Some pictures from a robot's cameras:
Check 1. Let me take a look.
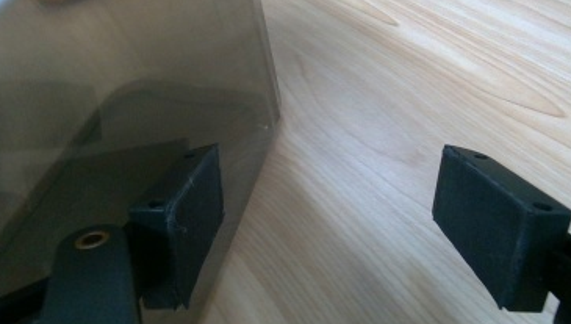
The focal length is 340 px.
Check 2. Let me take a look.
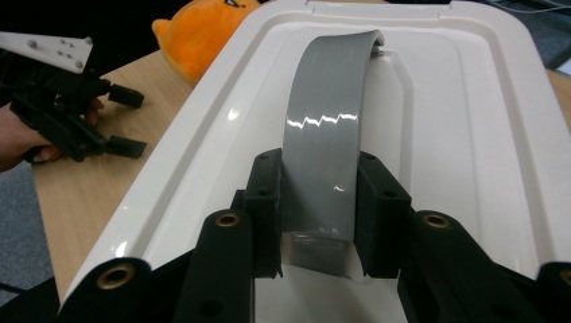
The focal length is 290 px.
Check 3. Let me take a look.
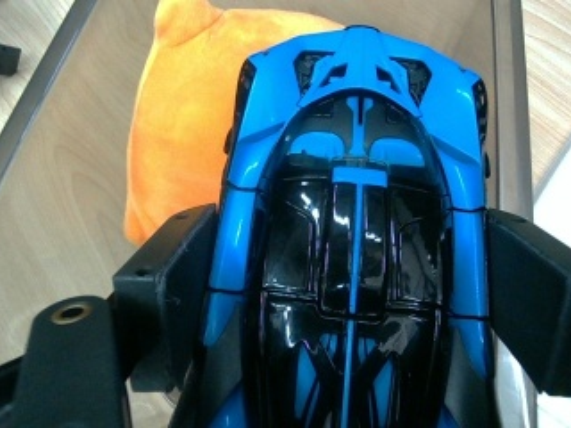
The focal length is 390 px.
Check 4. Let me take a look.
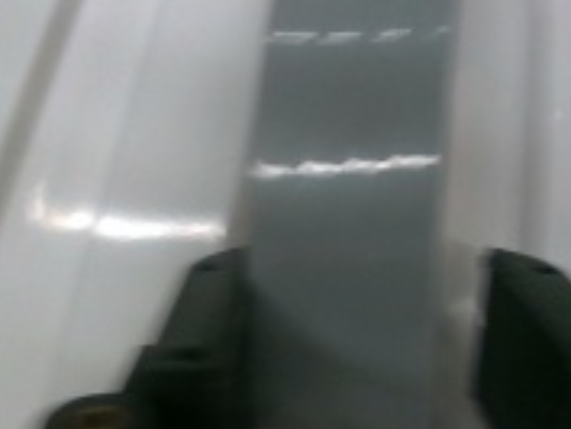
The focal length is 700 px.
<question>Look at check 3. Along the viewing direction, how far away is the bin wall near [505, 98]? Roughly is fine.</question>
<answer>roughly 267 mm</answer>
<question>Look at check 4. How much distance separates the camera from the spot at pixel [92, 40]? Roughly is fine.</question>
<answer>roughly 153 mm</answer>
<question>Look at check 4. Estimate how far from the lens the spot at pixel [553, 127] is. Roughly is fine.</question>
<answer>roughly 139 mm</answer>
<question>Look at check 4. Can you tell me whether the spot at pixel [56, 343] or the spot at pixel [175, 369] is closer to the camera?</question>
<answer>the spot at pixel [175, 369]</answer>
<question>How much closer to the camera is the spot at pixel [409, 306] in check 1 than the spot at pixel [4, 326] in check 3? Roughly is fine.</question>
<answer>119 mm</answer>
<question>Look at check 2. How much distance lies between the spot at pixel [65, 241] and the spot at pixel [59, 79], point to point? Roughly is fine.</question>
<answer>roughly 161 mm</answer>
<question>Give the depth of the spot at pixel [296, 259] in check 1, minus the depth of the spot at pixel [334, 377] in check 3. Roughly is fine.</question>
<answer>62 mm</answer>
